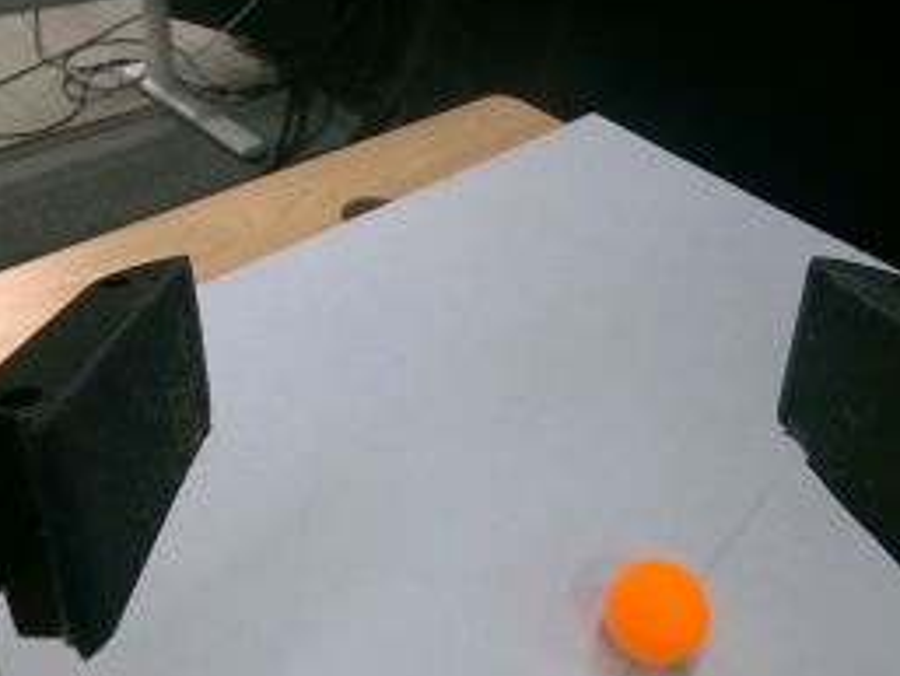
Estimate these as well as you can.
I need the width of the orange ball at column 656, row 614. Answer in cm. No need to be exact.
Looks like 4 centimetres.
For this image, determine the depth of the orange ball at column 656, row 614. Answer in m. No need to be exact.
It's 0.29 metres away.
